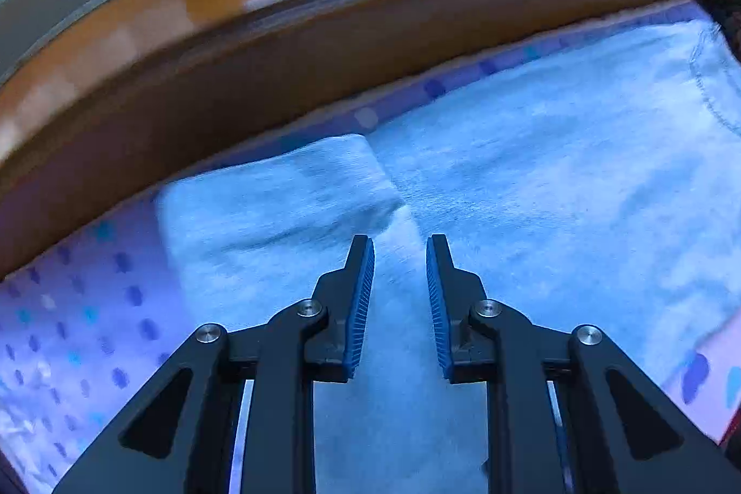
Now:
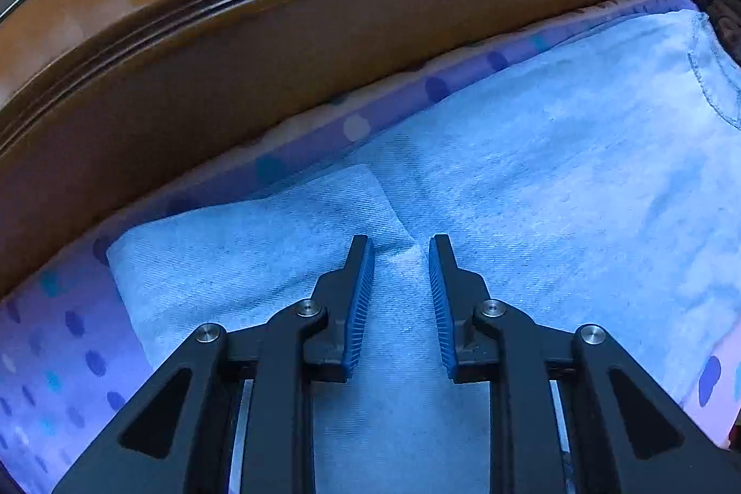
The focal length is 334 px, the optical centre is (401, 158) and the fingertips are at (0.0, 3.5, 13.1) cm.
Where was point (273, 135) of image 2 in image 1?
[298, 121]
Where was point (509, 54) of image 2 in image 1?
[500, 62]
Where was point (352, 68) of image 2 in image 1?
[366, 73]
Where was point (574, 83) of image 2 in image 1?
[564, 87]
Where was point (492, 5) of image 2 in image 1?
[493, 20]
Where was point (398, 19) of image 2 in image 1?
[410, 33]
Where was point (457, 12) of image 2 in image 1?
[461, 26]
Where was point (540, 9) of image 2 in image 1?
[540, 22]
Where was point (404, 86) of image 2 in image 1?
[408, 86]
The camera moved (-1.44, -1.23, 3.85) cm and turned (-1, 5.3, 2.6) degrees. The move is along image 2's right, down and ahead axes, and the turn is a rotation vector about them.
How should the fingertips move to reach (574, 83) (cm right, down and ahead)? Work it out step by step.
Same point in image 1: (564, 87)
Lens distortion: significant, but it mostly cancels in the depth
Without the rotation = (564, 87) rotated by (1, -5.3, -2.6) degrees = (525, 77)
Shift in x = 525 - 574 = -49 px
Pixels from centre = 525 - 401 = 124 px
Depth = (focal length × move right - pixels from centre × move ahead) / shift = (334 × (-1.44) - 124 × 3.85) / (-49) = (-480.96 - 477.4) / (-49) = -958.36 / (-49) = 19.6 cm
Right of the camera ≈ 11.5 cm
Down from the camera ≈ -4.9 cm
From the fingertips = (right, down, depth) - fingertips = (11.5, -4.9, 19.6) - (0.0, 3.5, 13.1) = (11.5, -8.4, 6.5) cm
Would closing now pinch that exact spot? no
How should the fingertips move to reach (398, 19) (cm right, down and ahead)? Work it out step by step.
Same point in image 1: (410, 33)
Lens distortion: small
Without the rotation = (410, 33) rotated by (1, -5.3, -2.6) degrees = (373, 26)
Shift in x = 373 - 398 = -25 px
Pixels from centre = 373 - 401 = -28 px
Depth = (focal length × move right - pixels from centre × move ahead) / shift = (334 × (-1.44) - (-28) × 3.85) / (-25) = (-480.96 - (-107.8)) / (-25) = -373.16 / (-25) = 14.9 cm
Right of the camera ≈ -0.1 cm
Down from the camera ≈ -6.6 cm
From the fingertips = (right, down, depth) - fingertips = (-0.1, -6.6, 14.9) - (0.0, 3.5, 13.1) = (-0.1, -10.1, 1.8) cm
Would closing now pinch that exact spot? no
